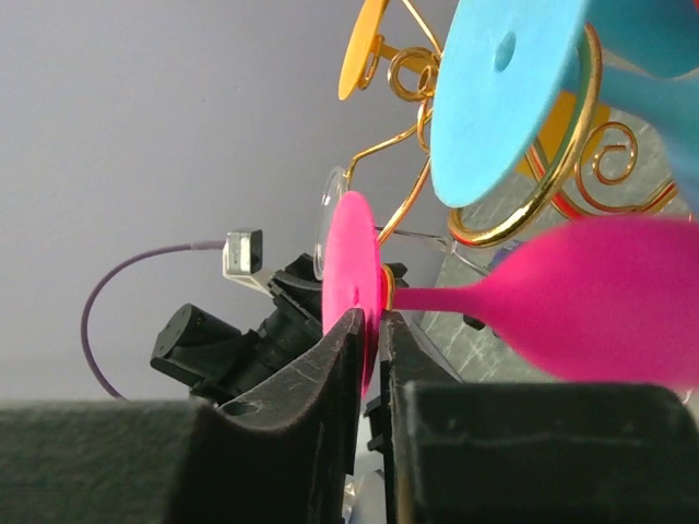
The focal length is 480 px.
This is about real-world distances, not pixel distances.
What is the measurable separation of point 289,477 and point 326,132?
74.1 cm

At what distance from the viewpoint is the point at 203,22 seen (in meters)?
0.678

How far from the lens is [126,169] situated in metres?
0.717

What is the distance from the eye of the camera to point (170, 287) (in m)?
0.784

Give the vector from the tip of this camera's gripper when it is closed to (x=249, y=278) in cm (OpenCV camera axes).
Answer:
(-10.1, -0.2, 31.1)

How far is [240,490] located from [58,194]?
791 mm

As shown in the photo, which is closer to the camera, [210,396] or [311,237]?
[210,396]

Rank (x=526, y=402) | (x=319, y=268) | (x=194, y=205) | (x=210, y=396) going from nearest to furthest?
1. (x=526, y=402)
2. (x=210, y=396)
3. (x=319, y=268)
4. (x=194, y=205)

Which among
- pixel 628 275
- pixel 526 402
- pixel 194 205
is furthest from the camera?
pixel 194 205

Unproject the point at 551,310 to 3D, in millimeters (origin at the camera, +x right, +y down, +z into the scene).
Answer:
(68, 16, 155)

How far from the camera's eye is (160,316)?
794 mm

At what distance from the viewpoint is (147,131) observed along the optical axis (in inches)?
27.83

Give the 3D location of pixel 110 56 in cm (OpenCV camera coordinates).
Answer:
(-32.2, -28.0, 66.9)

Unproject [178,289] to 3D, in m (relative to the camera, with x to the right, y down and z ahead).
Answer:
(-0.272, 0.045, 0.788)

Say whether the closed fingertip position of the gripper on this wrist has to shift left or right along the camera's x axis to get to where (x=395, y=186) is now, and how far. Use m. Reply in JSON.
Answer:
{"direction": "right", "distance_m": 0.073}

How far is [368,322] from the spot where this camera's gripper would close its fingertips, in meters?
0.010

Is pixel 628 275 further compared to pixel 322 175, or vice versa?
pixel 322 175

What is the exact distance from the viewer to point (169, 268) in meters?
0.774

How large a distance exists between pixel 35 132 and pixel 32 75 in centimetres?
7.3

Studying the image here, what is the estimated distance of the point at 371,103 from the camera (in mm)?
757

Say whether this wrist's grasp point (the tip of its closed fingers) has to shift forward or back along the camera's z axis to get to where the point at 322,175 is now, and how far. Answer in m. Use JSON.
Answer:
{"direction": "forward", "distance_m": 0.627}

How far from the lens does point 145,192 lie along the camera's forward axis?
0.732 m

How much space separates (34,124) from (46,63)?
83 millimetres

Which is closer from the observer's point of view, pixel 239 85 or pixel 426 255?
pixel 239 85

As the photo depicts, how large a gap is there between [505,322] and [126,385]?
2.634 ft

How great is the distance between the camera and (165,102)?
2.293 feet

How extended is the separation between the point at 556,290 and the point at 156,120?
2.241 feet
